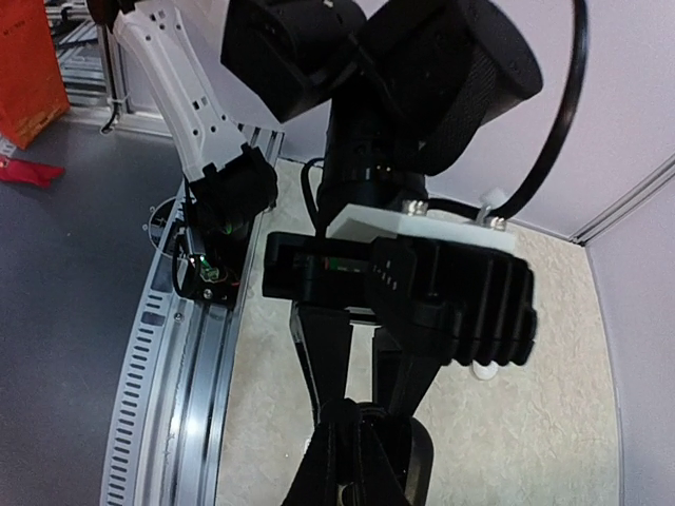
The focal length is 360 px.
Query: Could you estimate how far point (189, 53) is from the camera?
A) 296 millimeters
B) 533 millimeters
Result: A) 296 millimeters
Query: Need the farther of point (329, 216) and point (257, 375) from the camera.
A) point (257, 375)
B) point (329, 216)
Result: A) point (257, 375)
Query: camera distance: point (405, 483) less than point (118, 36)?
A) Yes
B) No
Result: A) Yes
